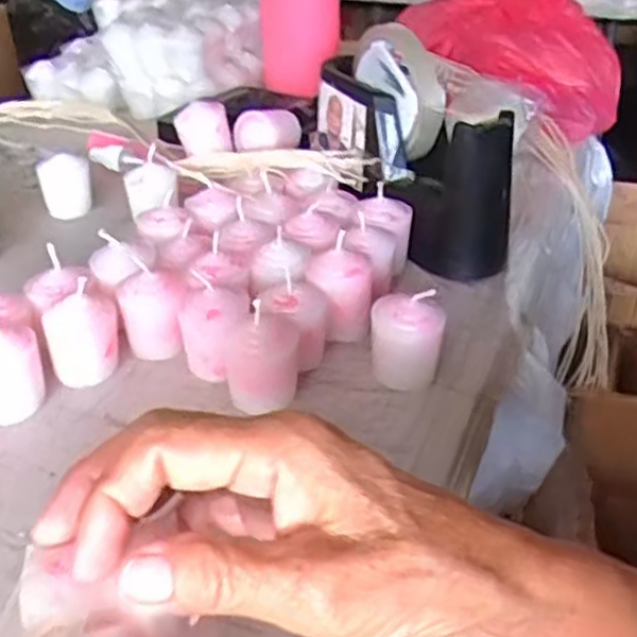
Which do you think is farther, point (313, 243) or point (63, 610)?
point (313, 243)

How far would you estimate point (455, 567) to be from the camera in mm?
221

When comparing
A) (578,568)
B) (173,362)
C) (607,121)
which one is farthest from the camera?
(607,121)

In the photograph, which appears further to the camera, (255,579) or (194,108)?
(194,108)

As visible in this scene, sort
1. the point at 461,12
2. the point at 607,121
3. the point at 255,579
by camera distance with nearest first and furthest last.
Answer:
the point at 255,579 → the point at 607,121 → the point at 461,12

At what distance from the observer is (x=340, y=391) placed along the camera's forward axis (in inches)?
16.35

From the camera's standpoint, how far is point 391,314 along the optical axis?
0.39 metres

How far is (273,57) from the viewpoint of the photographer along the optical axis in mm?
910

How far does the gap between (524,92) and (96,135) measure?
1.253 ft

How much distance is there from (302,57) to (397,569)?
76.3 cm

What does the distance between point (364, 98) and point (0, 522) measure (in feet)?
1.12

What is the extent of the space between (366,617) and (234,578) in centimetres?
3.7

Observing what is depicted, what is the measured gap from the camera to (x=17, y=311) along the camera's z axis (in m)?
0.42

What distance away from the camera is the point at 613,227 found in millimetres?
1463

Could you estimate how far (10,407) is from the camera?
39.5cm

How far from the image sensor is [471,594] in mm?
224

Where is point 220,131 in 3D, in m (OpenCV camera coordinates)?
(-0.073, -0.140, 0.573)

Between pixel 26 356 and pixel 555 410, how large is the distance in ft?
1.13

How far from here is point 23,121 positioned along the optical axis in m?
0.77

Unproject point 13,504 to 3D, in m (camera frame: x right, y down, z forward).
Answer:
(-0.136, 0.083, 0.351)

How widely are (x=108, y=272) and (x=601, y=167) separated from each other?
1.547 feet

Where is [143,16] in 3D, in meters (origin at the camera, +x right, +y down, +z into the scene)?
(-0.181, -0.313, 0.785)

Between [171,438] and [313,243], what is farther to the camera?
[313,243]
